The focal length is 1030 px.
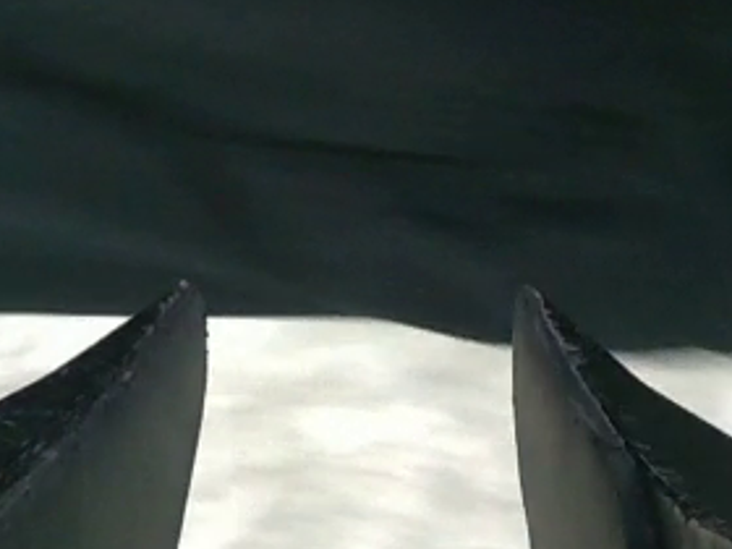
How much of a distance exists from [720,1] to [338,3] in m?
0.079

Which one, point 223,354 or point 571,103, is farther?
point 223,354

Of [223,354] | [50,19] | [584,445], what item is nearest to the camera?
[584,445]

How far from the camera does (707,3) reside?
20.8cm

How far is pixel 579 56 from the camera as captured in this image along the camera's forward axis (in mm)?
215

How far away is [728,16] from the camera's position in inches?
8.22

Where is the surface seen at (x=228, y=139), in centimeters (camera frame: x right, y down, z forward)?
(-3.1, -3.1, 23.2)

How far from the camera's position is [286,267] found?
0.250 meters

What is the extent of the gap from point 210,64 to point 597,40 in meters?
0.083

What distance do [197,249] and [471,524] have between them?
110 millimetres

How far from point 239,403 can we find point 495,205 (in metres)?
0.089

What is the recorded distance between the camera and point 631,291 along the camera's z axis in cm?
24.2

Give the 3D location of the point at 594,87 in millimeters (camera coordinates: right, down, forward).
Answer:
(49, -40, 218)

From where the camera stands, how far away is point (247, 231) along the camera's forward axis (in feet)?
0.806

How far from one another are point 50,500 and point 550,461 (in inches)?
2.08

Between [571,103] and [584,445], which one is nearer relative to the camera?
[584,445]

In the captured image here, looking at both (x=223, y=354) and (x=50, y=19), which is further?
(x=223, y=354)

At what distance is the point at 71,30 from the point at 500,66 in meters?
0.093

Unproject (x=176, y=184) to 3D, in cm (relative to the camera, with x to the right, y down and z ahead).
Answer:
(-4.4, -2.1, 24.0)

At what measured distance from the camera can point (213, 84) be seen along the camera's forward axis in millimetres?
224

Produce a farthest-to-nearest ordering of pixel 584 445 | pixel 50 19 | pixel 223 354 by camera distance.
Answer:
pixel 223 354 → pixel 50 19 → pixel 584 445

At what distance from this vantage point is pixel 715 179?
0.225 meters

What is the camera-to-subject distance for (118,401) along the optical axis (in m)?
0.105
